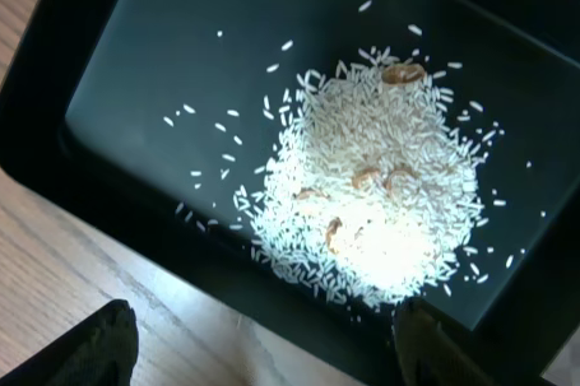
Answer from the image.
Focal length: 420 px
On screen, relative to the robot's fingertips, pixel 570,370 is lower.
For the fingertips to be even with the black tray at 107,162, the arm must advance 5.3 in.
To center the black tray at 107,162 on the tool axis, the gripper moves 3.3 in to the left and 0.8 in down.
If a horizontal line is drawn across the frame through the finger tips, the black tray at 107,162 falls above it.
